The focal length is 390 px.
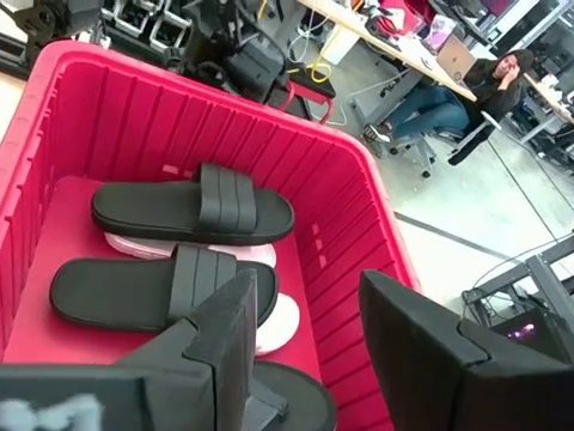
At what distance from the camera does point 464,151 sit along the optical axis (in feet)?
11.183

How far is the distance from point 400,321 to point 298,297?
0.548m

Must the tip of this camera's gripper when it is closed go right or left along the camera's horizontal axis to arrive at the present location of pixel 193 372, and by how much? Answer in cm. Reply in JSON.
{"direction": "left", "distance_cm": 1.8}

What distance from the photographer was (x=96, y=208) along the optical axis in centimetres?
47.1

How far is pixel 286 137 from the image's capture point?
0.556 m

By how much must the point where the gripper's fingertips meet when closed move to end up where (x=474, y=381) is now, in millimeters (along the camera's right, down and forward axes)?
(22, 5, -52)

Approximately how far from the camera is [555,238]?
430.5 cm

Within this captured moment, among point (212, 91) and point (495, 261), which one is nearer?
point (212, 91)

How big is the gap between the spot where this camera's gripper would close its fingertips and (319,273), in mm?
504

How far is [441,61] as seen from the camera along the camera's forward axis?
2.916 m

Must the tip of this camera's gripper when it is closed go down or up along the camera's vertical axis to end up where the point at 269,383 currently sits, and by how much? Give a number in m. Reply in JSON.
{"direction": "down", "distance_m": 0.162}

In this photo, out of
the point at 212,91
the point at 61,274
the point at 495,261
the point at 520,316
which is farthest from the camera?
the point at 495,261

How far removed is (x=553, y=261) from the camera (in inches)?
91.48

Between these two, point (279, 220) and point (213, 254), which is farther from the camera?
point (279, 220)

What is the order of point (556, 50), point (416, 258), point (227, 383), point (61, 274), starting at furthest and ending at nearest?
point (556, 50)
point (416, 258)
point (61, 274)
point (227, 383)

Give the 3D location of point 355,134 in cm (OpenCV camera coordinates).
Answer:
(56.4, -66.7, 324.3)

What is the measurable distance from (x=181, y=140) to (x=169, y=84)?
0.275ft

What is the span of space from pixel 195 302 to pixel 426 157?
350.0cm

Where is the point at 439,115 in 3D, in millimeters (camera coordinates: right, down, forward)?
(1164, -765, 3026)

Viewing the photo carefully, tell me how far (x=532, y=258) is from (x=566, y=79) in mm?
4273

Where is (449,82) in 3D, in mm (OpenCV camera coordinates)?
(1125, -929, 2750)

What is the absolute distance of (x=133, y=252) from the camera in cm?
50.3

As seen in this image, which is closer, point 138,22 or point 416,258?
point 138,22

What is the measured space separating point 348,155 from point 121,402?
575 millimetres

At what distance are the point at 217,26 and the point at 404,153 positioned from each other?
3328 mm

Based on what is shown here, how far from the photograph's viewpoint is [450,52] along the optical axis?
2.882m

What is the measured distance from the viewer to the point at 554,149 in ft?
18.782
